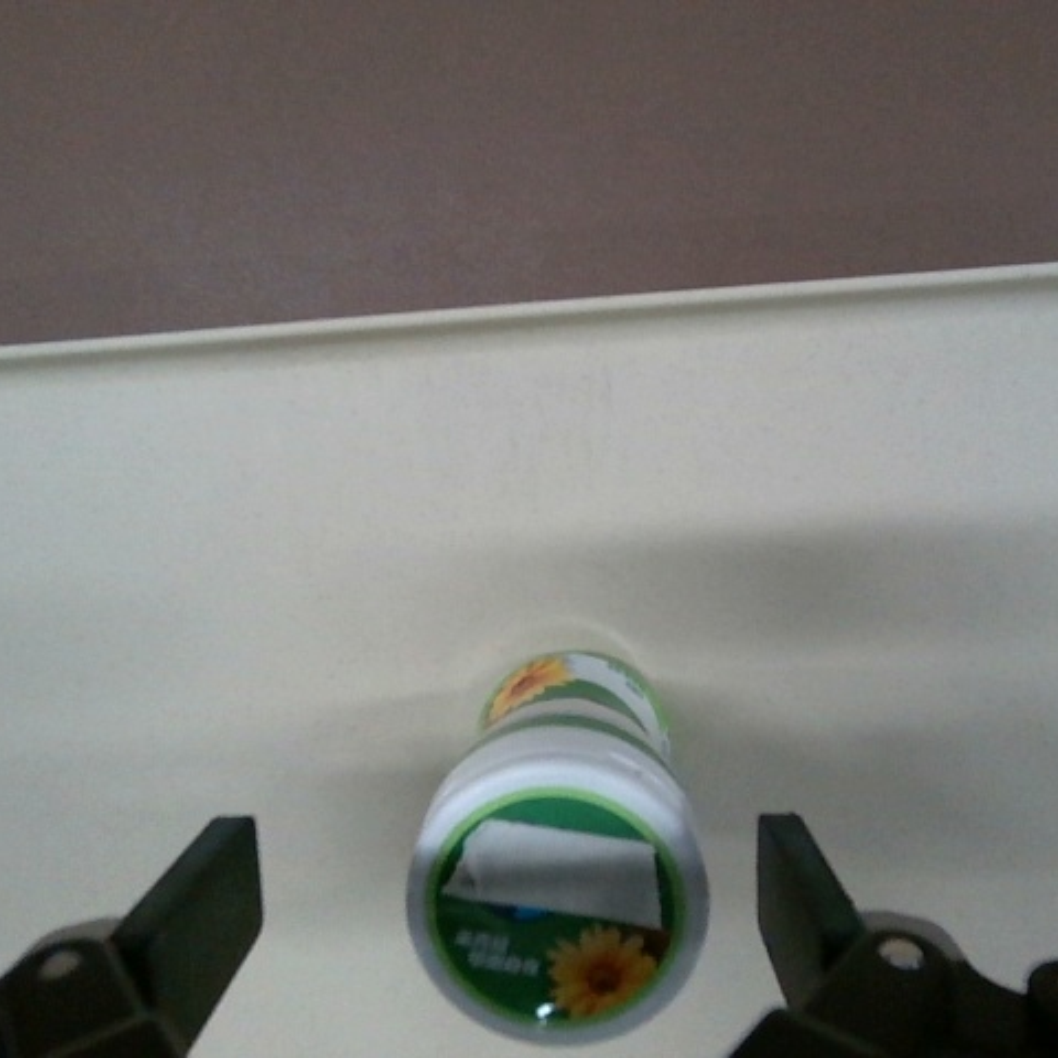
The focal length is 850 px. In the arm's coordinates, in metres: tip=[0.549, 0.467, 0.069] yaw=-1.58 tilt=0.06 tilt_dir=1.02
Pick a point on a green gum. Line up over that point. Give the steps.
Green gum: pixel (558, 880)
Where the gripper would land: (512, 821)
Offset right in the image ≈ 0.009 m
Offset up in the image ≈ -0.006 m
Image right, in the arm's axes = (cos(yaw), sin(yaw)) = (cos(-1.58), sin(-1.58)) = (-0.009, -1.000)
Image up, in the arm's axes = (-sin(yaw), cos(yaw)) = (1.000, -0.009)
Move = offset right × image right + offset up × image up = 0.009 × (-0.009, -1.000) + (-0.006) × (1.000, -0.009) = (-0.006, -0.009) m
New position = tip + move = (0.549, 0.467) + (-0.006, -0.009) = (0.543, 0.458) m
Distance to move = √((-0.006)² + (-0.009)²) = 0.011 m
Already lined up (within 0.02 m)? 0.011 < 0.02, so yes
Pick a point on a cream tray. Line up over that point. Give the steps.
Cream tray: pixel (181, 552)
Where the gripper would land: (512, 821)
Offset right in the image ≈ -0.098 m
Offset up in the image ≈ 0.042 m
Image right, in the arm's axes = (cos(yaw), sin(yaw)) = (cos(-1.58), sin(-1.58)) = (-0.009, -1.000)
Image up, in the arm's axes = (-sin(yaw), cos(yaw)) = (1.000, -0.009)
Move = offset right × image right + offset up × image up = -0.098 × (-0.009, -1.000) + 0.042 × (1.000, -0.009) = (0.043, 0.098) m
New position = tip + move = (0.549, 0.467) + (0.043, 0.098) = (0.592, 0.565) m
Distance to move = √(0.043² + 0.098²) = 0.107 m
Already lined up (within 0.02 m)? 0.107 ≥ 0.02, so no
